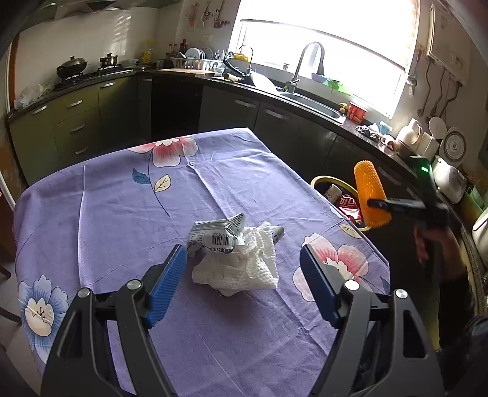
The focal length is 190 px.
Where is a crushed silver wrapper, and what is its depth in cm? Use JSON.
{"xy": [218, 234], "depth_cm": 21.5}
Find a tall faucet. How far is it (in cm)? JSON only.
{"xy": [295, 80], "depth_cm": 100.3}
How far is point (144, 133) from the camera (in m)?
1.565
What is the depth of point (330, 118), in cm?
74.9
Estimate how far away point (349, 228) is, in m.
0.344
